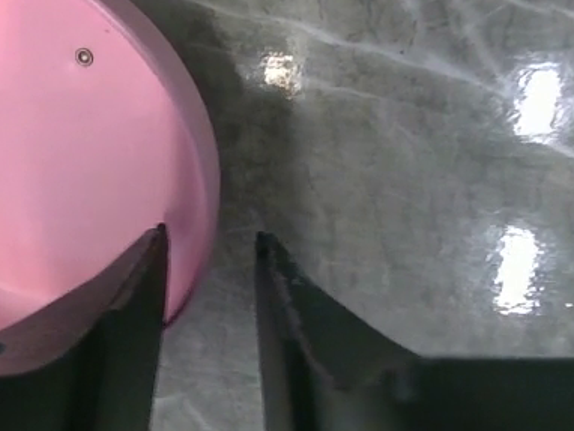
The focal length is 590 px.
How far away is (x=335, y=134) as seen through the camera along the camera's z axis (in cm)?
15.1

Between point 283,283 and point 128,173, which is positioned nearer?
point 283,283

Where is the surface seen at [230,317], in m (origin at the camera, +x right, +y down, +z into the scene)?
(-0.016, 0.029, 0.168)

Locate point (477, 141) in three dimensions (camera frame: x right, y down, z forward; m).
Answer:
(0.046, -0.018, 0.148)

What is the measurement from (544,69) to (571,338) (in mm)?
69

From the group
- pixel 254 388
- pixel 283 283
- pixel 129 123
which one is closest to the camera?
pixel 283 283

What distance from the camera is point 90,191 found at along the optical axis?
0.15 m

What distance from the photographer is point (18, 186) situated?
0.16 meters

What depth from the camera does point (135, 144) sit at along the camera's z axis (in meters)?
0.14

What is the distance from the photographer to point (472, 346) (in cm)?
16.3

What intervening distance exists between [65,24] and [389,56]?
78 mm

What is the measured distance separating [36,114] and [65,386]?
104 millimetres

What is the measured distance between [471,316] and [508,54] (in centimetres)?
6.7

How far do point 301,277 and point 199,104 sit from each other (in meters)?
0.05

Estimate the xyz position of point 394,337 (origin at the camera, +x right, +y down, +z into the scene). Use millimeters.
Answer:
(29, 33, 164)

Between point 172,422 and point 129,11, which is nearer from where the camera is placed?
point 129,11

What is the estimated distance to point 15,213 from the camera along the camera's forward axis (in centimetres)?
16.0

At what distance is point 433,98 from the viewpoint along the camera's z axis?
0.480 feet

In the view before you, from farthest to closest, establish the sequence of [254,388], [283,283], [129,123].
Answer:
[254,388], [129,123], [283,283]

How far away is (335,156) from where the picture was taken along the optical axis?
0.15 meters

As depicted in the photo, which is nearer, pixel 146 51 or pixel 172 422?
pixel 146 51

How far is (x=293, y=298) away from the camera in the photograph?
0.10m

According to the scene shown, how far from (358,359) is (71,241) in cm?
11.1
